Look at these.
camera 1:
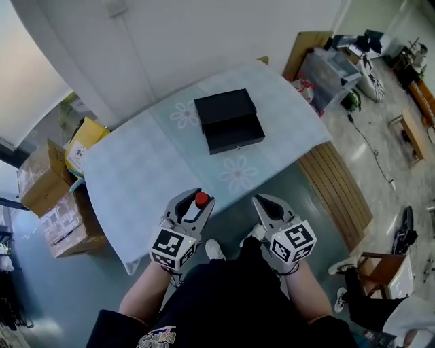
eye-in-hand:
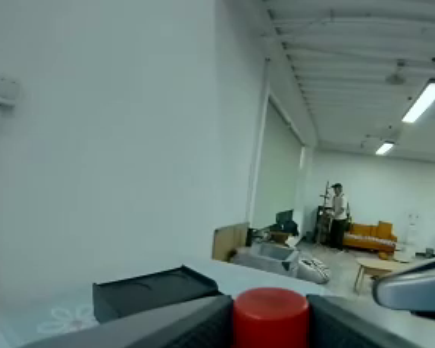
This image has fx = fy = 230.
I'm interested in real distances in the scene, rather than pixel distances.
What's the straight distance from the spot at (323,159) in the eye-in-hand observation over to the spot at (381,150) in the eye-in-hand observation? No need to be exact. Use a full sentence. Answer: From the spot at (323,159) in the eye-in-hand observation to the spot at (381,150) in the eye-in-hand observation it is 127 cm.
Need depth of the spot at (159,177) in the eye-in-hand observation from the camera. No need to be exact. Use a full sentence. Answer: By my estimate, the spot at (159,177) in the eye-in-hand observation is 115 cm from the camera.
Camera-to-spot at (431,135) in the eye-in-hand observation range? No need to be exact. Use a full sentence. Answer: Looking through the camera, the spot at (431,135) in the eye-in-hand observation is about 303 cm away.
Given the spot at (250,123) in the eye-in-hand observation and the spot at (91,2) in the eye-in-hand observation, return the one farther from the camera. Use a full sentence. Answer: Measured from the camera, the farther of the spot at (250,123) in the eye-in-hand observation and the spot at (91,2) in the eye-in-hand observation is the spot at (250,123) in the eye-in-hand observation.
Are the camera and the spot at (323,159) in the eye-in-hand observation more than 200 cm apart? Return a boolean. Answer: True
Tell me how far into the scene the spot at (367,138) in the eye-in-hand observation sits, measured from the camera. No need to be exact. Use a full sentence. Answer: The spot at (367,138) in the eye-in-hand observation has a depth from the camera of 404 cm.
